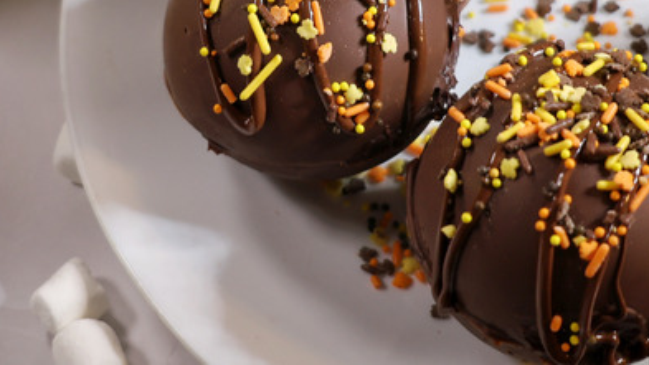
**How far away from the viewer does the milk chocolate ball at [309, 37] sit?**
0.330m

